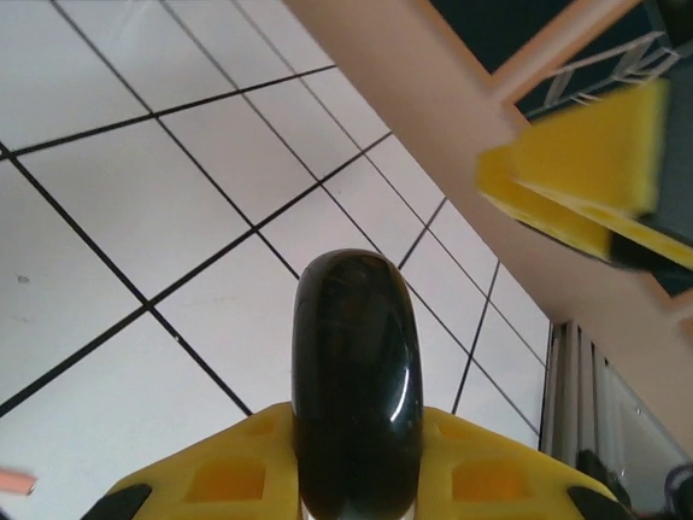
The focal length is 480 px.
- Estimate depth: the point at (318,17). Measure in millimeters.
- The point at (318,17) sits about 595 mm away.
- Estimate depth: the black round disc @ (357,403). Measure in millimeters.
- The black round disc @ (357,403) sits about 65 mm away.
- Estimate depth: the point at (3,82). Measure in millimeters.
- The point at (3,82) sits about 251 mm away.
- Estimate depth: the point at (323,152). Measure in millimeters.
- The point at (323,152) sits about 433 mm away.
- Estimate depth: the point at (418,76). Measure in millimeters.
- The point at (418,76) sits about 581 mm away.
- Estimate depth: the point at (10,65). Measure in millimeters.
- The point at (10,65) sits about 260 mm away.
